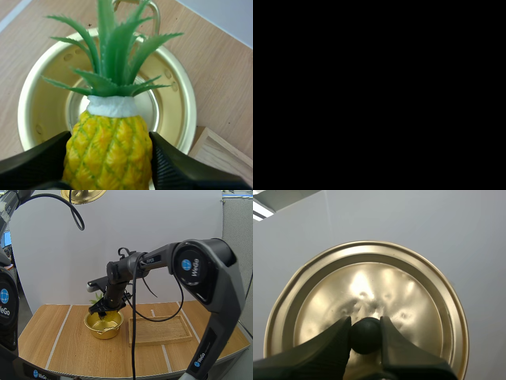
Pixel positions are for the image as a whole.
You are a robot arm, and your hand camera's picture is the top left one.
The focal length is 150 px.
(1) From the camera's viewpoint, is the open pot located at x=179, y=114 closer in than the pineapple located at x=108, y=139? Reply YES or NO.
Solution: NO
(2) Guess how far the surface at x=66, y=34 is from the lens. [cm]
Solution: approx. 22.8 cm
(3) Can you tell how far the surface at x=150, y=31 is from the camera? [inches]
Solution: approx. 9.1 in
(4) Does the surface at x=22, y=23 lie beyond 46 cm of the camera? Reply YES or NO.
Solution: NO
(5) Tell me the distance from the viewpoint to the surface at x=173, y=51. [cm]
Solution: approx. 22.6 cm
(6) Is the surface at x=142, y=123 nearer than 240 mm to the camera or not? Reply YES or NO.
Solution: YES
